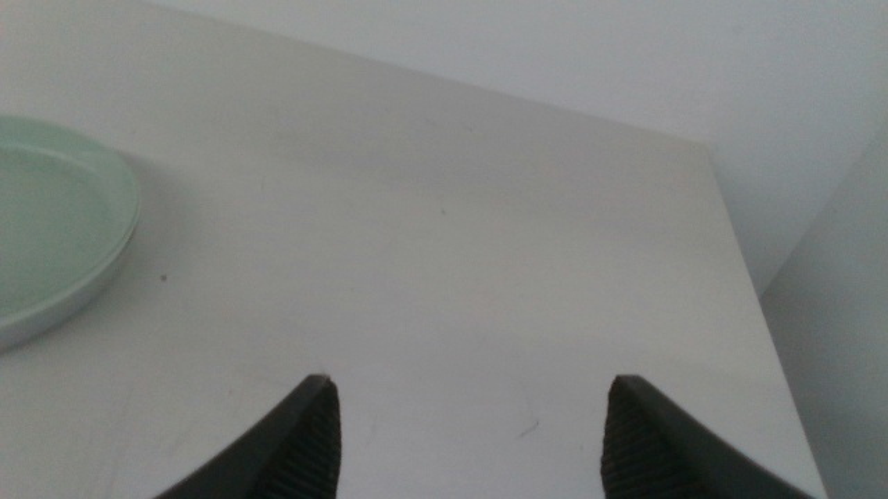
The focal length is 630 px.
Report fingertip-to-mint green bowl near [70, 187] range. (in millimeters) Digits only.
364

